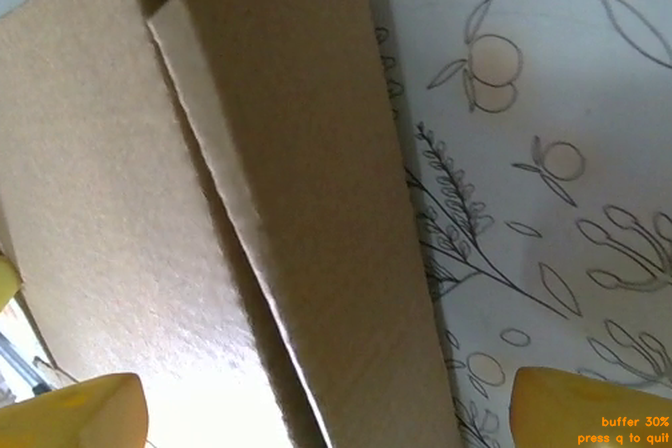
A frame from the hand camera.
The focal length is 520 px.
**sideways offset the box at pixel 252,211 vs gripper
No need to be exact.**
Something like 1 centimetre left.

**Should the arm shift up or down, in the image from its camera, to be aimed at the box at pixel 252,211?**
I'd say up.

